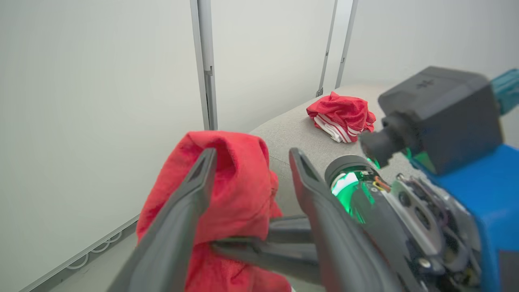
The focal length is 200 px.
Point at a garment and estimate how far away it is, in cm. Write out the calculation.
Pixel: (339, 114)
Opposite edges: (321, 129), (367, 102)
Span in the image = √((367 - 321)² + (129 - 102)²) = 53 px
True span ≈ 13.3 cm
Depth = focal length × true span / span in the image = 200 × 13.3 / 53 = 50.2 cm
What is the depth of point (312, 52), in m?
1.284
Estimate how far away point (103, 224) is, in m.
0.569
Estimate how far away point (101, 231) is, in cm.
57.0
